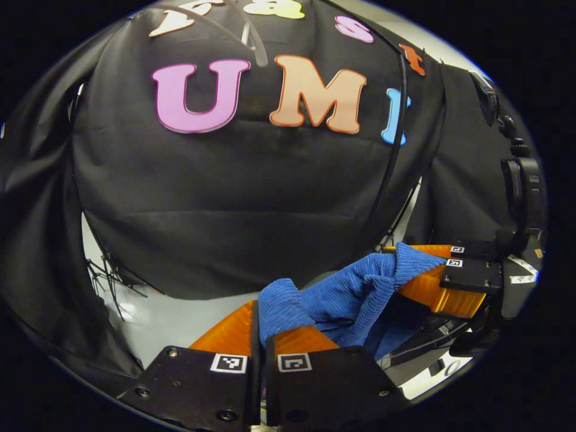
The spot at (251, 152) has a depth from the camera of 54.9 centimetres.
The spot at (138, 140) lies at roughly 42.1 centimetres from the camera.
From the viewpoint of this photo, the spot at (236, 243) is 70.9 centimetres away.
The depth at the spot at (389, 130) is 60.7 centimetres.
The depth of the spot at (279, 143) is 55.5 centimetres.
The 3D distance between the spot at (389, 130) and the spot at (138, 140) comes to 89.2 centimetres.
From the viewpoint of this photo, the spot at (279, 235) is 74.3 centimetres away.
